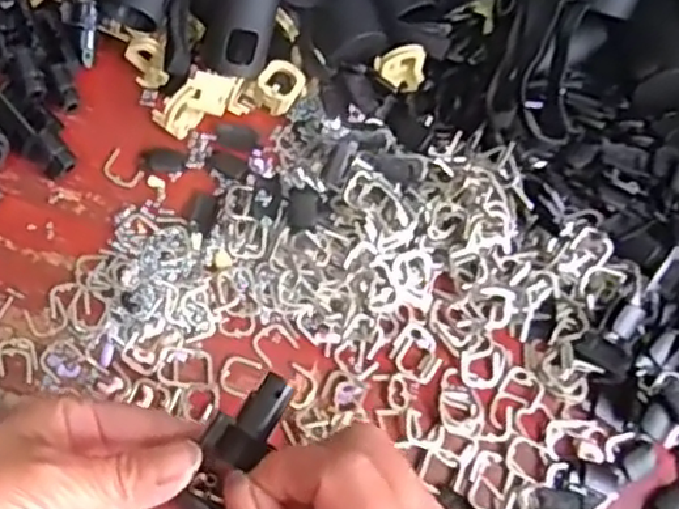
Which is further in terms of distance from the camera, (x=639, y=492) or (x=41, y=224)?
(x=639, y=492)

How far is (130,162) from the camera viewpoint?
0.39m

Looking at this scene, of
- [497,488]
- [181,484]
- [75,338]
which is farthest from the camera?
[497,488]

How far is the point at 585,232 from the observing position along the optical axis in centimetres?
43.6

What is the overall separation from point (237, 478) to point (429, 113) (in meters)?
0.24

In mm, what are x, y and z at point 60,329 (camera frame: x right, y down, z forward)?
(-131, 35, 354)

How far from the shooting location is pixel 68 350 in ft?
1.15

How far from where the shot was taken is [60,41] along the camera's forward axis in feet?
1.25

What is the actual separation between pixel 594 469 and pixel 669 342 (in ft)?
0.23

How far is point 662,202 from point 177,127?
9.34 inches

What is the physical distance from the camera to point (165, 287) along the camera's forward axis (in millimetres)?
370

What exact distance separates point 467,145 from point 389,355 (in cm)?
11.2

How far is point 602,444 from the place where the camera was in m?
0.42

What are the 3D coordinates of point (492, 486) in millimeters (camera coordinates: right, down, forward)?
(65, 107, 395)

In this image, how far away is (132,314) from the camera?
361 mm

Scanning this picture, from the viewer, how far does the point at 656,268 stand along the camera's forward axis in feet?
1.42

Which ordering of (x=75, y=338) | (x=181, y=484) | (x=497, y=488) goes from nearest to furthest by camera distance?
(x=181, y=484) → (x=75, y=338) → (x=497, y=488)

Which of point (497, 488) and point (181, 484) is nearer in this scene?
point (181, 484)

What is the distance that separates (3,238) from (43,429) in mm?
142

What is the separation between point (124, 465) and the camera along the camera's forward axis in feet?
0.79

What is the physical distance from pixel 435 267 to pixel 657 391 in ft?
0.38

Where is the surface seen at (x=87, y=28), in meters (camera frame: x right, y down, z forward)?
(-0.127, -0.115, 0.383)

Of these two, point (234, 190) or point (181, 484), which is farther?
point (234, 190)
